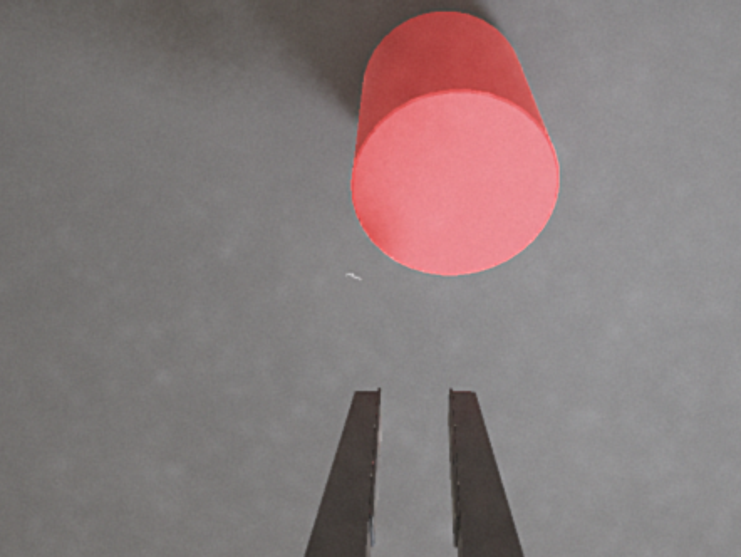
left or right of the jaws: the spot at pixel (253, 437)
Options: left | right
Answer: left
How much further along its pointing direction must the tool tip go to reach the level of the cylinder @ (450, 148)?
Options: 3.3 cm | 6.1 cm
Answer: 3.3 cm
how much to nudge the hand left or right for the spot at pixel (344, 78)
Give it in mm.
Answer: left: 20 mm
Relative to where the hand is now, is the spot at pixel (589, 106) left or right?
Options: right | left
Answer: right
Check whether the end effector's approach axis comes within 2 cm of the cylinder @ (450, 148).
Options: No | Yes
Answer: No
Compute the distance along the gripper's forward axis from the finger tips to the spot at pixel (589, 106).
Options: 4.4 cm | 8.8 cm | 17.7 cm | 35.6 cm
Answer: 8.8 cm
